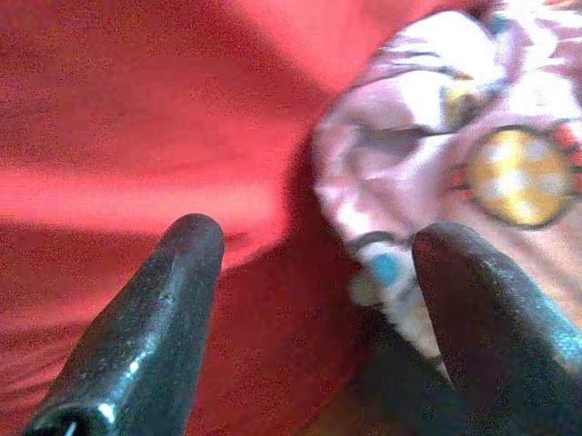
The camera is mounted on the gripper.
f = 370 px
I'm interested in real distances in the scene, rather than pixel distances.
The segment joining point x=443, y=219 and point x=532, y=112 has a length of 8.9 centimeters.
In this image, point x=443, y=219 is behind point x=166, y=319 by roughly 17.2 centimeters.
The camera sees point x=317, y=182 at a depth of 27.8 centimeters.
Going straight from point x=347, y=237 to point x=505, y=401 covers 19.4 centimeters.
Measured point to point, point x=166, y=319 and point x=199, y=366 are 2.0 centimeters apart.
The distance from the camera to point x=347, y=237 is 25.6 centimeters.
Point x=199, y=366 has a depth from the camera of 7.6 centimeters.
